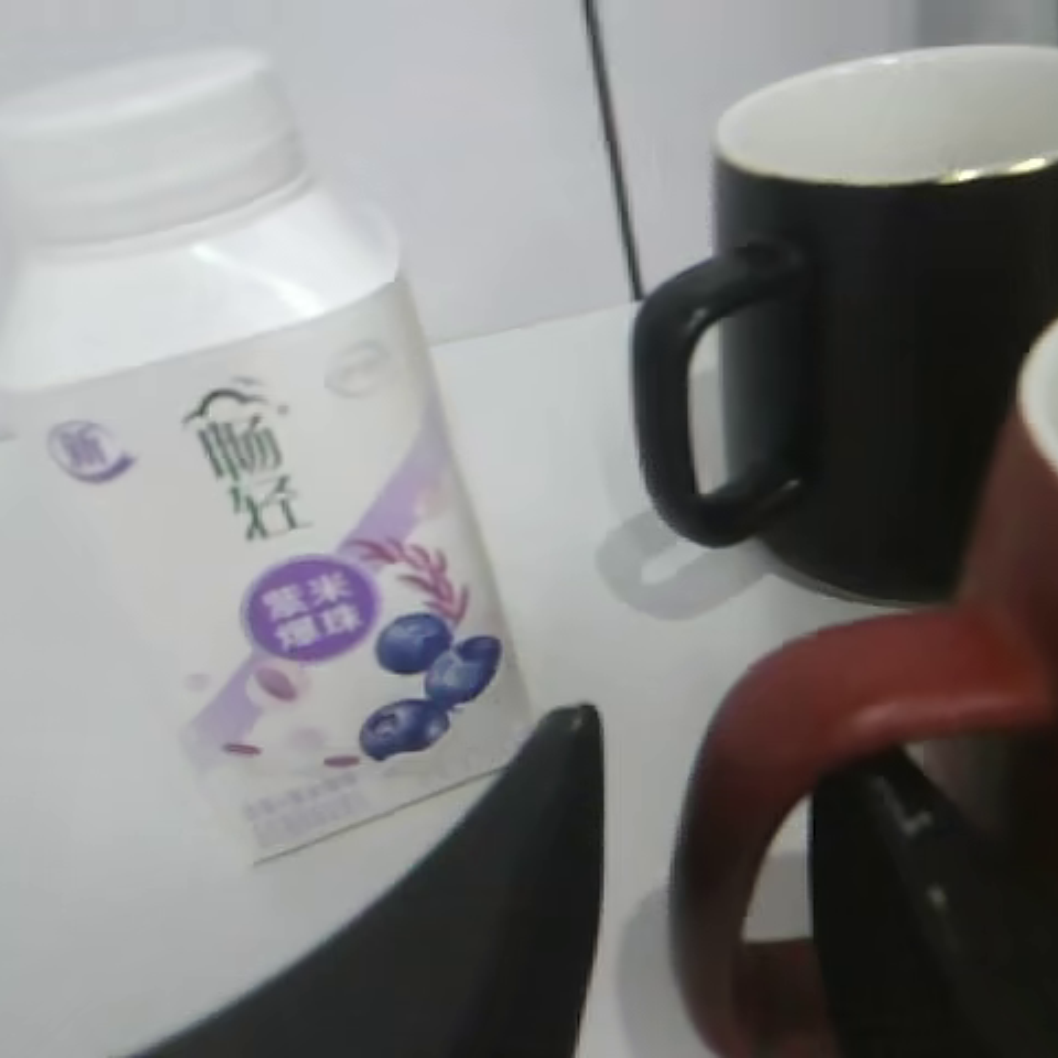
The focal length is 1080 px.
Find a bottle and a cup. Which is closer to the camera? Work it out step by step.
Bottle: pixel (214, 373), depth ≈ 14.2 cm
Cup: pixel (924, 203), depth ≈ 17.4 cm
Comparison: 14.2 < 17.4
Closer to the camera: bottle
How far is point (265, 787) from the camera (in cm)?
17.7
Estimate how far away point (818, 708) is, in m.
0.106
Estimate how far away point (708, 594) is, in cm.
22.8
